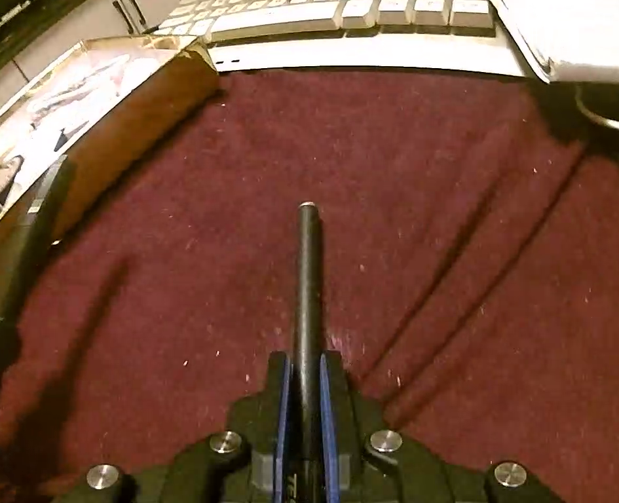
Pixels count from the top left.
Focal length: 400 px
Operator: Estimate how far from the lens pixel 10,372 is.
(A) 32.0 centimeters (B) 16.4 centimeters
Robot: B
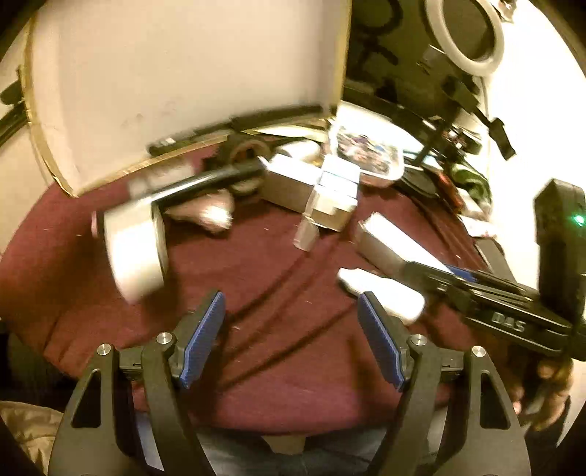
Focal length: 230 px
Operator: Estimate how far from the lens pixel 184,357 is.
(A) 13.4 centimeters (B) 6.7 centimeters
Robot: B
